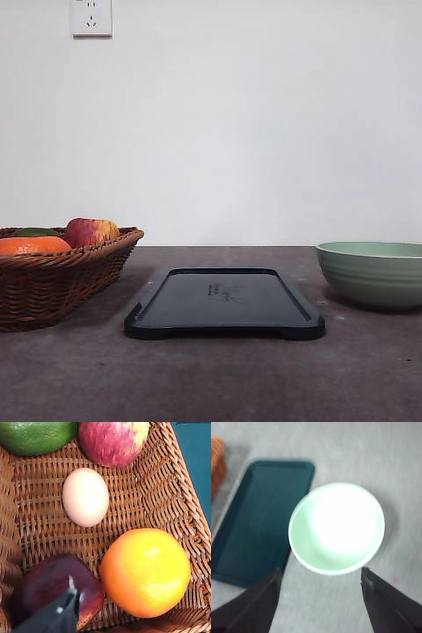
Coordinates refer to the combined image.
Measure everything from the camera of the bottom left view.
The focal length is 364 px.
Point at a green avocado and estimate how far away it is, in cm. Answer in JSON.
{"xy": [33, 422], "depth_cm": 34.2}
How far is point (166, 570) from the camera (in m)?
0.297
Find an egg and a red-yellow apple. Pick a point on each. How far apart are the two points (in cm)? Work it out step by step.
Egg: pixel (86, 496), depth ≈ 33.6 cm
Red-yellow apple: pixel (114, 427), depth ≈ 34.8 cm
Offset across the image ≈ 7.1 cm
Depth offset = 34.8 − 33.6 = 1.2 cm
Total distance = √(offset across the image² + depth offset²) = √(7.1² + 1.2²) = 7.2 cm
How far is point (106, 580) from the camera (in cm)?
30.3
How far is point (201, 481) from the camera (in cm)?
44.6
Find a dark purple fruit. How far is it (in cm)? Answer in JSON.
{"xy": [52, 585], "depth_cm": 26.7}
